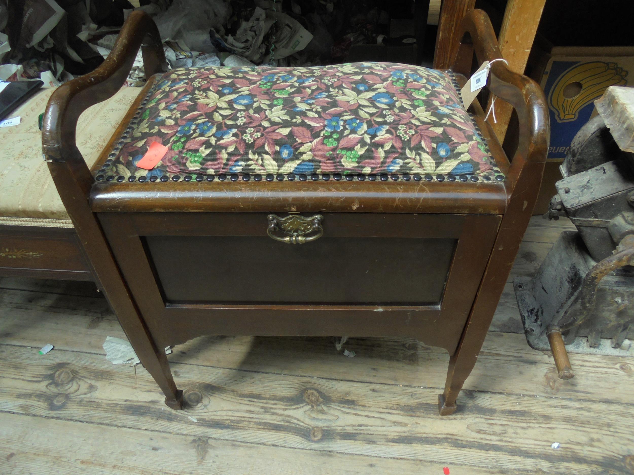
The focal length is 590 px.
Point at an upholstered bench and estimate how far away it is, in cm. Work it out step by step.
Location: (301, 201)
Edges: (61, 193), (533, 201)
Span in pixels = sqrt((533 - 61)^2 + (201 - 193)^2) = 472 px
Actual span: about 57.3 cm
Depth = focal length * actual span / span in pixels = 590 * 57.3 / 472 = 71.6 cm
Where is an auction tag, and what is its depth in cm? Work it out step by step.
Location: (474, 85)
Edges: (463, 105), (488, 61)
Span in pixels = sqrt((488 - 463)^2 + (105 - 61)^2) = 51 px
Actual span: about 6.5 cm
Depth = focal length * actual span / span in pixels = 590 * 6.5 / 51 = 75.2 cm
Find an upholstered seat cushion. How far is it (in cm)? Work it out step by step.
Location: (302, 123)
Edges: (127, 129), (473, 123)
Span in pixels = sqrt((473 - 127)^2 + (129 - 123)^2) = 346 px
Actual span: about 41.9 cm
Depth = focal length * actual span / span in pixels = 590 * 41.9 / 346 = 71.4 cm
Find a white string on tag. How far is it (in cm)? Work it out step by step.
Location: (493, 100)
Edges: (493, 123), (496, 57)
Span in pixels = sqrt((496 - 493)^2 + (123 - 57)^2) = 66 px
Actual span: about 9.1 cm
Depth = focal length * actual span / span in pixels = 590 * 9.1 / 66 = 81.3 cm
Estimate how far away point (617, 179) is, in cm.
87.9
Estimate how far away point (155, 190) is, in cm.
65.9
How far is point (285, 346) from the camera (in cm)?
107.4
